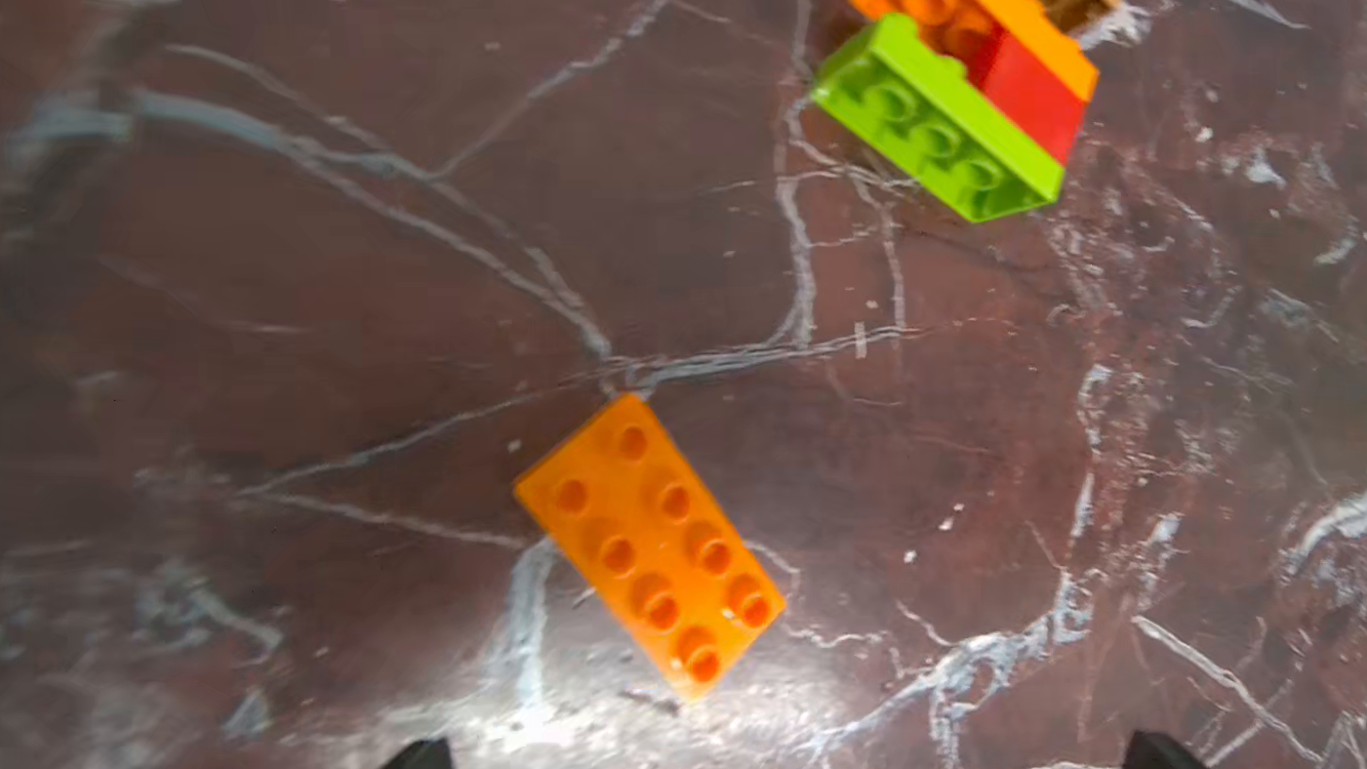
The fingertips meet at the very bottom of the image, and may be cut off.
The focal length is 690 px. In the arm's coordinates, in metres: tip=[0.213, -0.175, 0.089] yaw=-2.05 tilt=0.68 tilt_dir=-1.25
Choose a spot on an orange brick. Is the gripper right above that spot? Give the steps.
Orange brick: at (614, 494)
Where the gripper would land: (642, 620)
Gap right in the picture ≈ -0.005 m
Gap up in the picture ≈ 0.027 m
Picture right, in the arm's axes = (cos(yaw), sin(yaw)) = (cos(-2.05), sin(-2.05)) = (-0.461, -0.887)
Picture up, in the arm's axes = (-sin(yaw), cos(yaw)) = (0.887, -0.461)
Move = gap right × picture right + gap up × picture up = -0.005 × (-0.461, -0.887) + 0.027 × (0.887, -0.461) = (0.026, -0.008) m
Goal = tip + move = (0.213, -0.175) + (0.026, -0.008) = (0.239, -0.183) m
Distance to move = √(0.026² + (-0.008)²) = 0.027 m
Lined up (within 0.02 m)? 0.027 ≥ 0.02, so no
